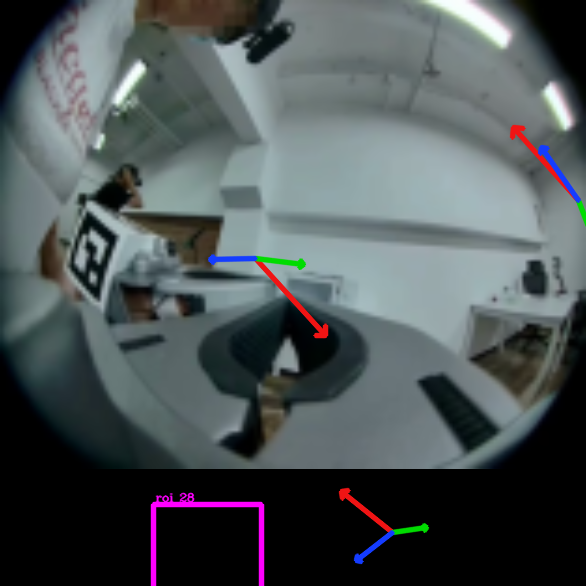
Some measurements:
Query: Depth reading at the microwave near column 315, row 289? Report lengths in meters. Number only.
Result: 0.998
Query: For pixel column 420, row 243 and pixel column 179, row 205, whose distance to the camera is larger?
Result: pixel column 179, row 205
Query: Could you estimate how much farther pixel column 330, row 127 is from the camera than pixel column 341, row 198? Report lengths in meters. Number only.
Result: 0.197
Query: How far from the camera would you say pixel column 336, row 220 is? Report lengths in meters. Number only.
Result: 1.132
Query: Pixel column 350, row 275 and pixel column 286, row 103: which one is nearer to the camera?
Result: pixel column 350, row 275
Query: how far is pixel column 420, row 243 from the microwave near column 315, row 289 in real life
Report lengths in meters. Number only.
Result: 1.011
